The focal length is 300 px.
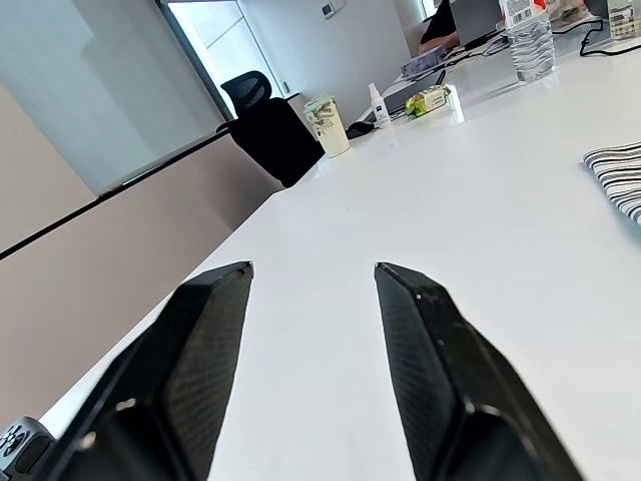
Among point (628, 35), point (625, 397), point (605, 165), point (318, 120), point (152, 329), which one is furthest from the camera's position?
point (318, 120)

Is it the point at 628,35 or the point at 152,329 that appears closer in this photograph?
the point at 152,329

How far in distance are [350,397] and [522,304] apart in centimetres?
12.9

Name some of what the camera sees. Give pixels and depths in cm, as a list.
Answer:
- bottle [531,45]: 54.7 cm

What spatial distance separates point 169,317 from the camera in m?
0.06

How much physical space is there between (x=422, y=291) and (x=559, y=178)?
30.5cm

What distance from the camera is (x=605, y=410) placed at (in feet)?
0.43

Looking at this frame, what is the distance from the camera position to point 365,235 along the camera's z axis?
0.39 meters

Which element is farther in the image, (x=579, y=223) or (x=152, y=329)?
(x=579, y=223)

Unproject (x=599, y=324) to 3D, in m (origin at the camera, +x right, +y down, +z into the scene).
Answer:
(0.150, 0.037, 0.164)

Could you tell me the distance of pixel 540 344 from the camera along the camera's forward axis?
0.17m

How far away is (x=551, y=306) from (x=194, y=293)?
0.21 metres

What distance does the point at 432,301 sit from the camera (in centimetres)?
6.8

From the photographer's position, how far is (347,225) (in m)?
0.44

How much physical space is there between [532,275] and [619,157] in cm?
15.8

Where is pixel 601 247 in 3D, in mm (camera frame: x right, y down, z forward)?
(188, -7, 204)

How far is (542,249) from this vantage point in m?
0.23

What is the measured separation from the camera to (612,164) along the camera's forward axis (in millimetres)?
260
